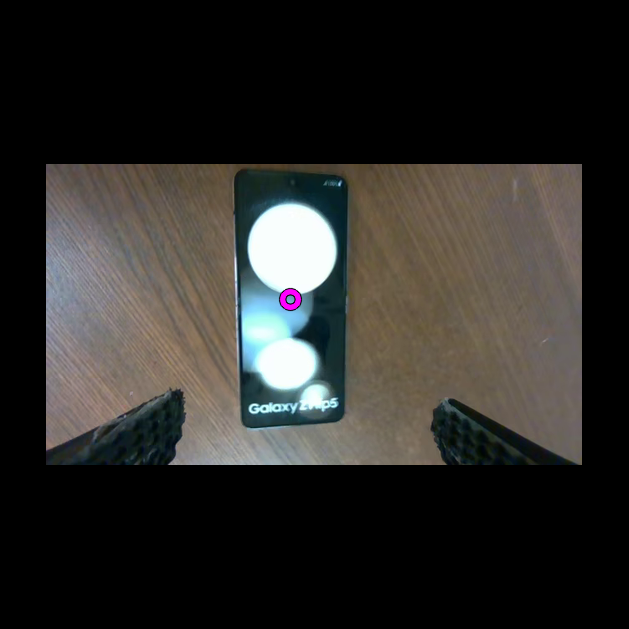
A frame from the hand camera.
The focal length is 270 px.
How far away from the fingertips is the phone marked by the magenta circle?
The fingertips are 92 millimetres from the phone marked by the magenta circle.

